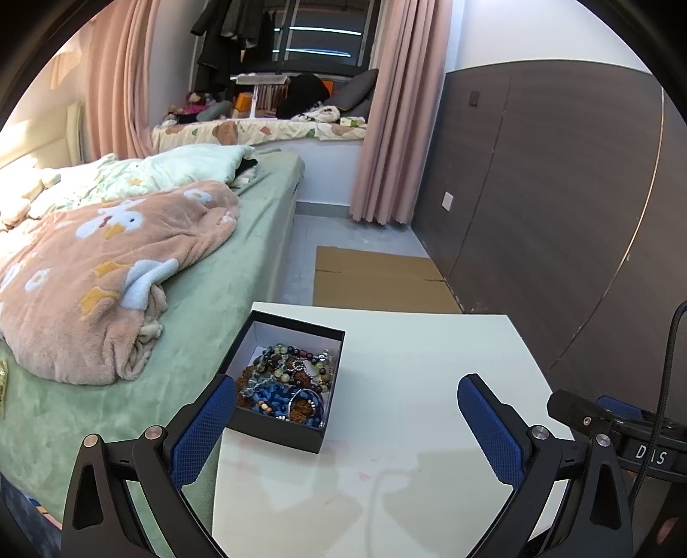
1. depth from camera for the black open box at (275, 423)
(A) 18.2 centimetres
(B) 10.6 centimetres
(C) 53.7 centimetres
(D) 31.3 centimetres
(A)
2. What's the length of the vector from the dark panelled wall at (558, 193) to the white table at (421, 369)?
(A) 34.4 centimetres
(B) 73.1 centimetres
(B)
3. Compare the depth of the white table at (421, 369) and the dark panelled wall at (558, 193); which is closer to the camera?
(A) the dark panelled wall
(B) the white table
(B)
4. Compared with the green sheet at (206, 309), is the point at (274, 399) closer to the camera?
(A) Yes
(B) No
(A)
